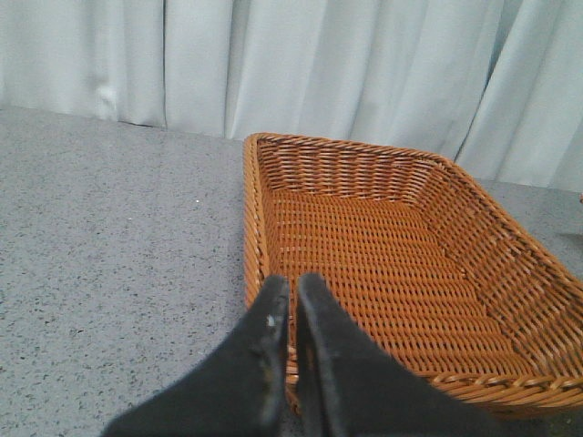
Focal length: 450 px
Looking at the gripper, is the brown wicker basket at x=434, y=270 off to its left or its right? Tell me briefly. Answer: My answer: right.
What's the forward offset of the brown wicker basket at x=434, y=270 from the fingertips along the tool axis? A rough figure will do. Tell me briefly. Answer: Around 26 centimeters to go.
